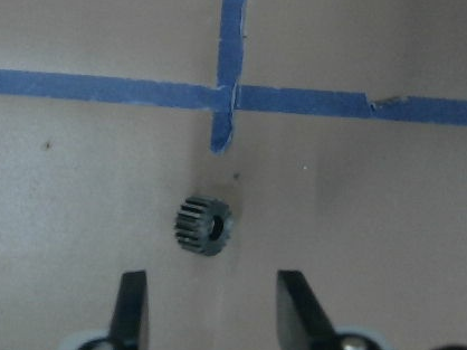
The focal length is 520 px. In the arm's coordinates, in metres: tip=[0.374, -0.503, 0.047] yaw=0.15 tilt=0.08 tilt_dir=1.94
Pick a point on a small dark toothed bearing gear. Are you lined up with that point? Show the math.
Small dark toothed bearing gear: at (205, 220)
Going straight down, the gripper lands at: (205, 258)
Error right in the image ≈ 0.000 m
Error up in the image ≈ 0.016 m
Image right, in the arm's axes = (cos(yaw), sin(yaw)) = (cos(0.15), sin(0.15)) = (0.989, 0.149)
Image up, in the arm's axes = (-sin(yaw), cos(yaw)) = (-0.149, 0.989)
Move = error right × image right + error up × image up = 0.000 × (0.989, 0.149) + 0.016 × (-0.149, 0.989) = (-0.002, 0.016) m
Goal = tip + move = (0.374, -0.503) + (-0.002, 0.016) = (0.372, -0.487) m
Distance to move = √((-0.002)² + 0.016²) = 0.016 m
Lined up (within 0.02 m)? 0.016 < 0.02, so yes
